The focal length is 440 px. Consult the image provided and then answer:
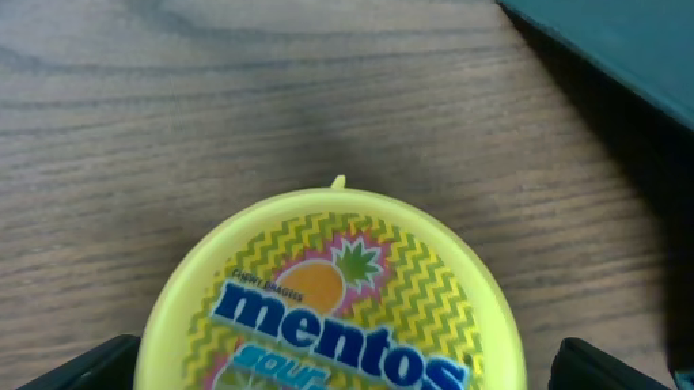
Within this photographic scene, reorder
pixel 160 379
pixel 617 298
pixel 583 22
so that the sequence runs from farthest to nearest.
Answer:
1. pixel 583 22
2. pixel 617 298
3. pixel 160 379

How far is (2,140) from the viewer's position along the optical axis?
0.572ft

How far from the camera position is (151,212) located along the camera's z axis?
0.163m

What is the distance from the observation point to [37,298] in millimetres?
149

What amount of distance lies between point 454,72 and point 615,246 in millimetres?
93

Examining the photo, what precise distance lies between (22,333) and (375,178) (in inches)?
5.24

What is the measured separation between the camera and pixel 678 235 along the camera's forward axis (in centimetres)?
16.2

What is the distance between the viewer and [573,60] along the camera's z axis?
19.4 centimetres

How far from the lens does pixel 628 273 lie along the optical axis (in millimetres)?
156

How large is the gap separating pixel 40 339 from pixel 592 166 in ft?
0.687

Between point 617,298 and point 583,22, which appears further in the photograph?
point 583,22

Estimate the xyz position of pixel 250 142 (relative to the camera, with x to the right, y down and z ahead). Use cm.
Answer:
(-3.8, -2.1, 17.5)

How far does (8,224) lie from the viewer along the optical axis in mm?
160

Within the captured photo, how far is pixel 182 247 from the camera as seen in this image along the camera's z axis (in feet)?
0.516

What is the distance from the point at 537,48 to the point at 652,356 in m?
0.131

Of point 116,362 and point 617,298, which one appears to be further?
point 617,298

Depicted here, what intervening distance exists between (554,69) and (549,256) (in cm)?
8.5

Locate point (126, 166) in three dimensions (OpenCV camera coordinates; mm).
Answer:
(-85, -11, 170)

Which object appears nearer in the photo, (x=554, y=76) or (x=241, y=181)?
(x=241, y=181)

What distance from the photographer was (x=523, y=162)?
0.173 m

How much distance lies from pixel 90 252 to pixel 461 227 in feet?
0.441

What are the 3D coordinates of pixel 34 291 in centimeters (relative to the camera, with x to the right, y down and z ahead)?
(-10.8, 3.4, 15.0)

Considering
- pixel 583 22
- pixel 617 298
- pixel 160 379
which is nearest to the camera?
pixel 160 379
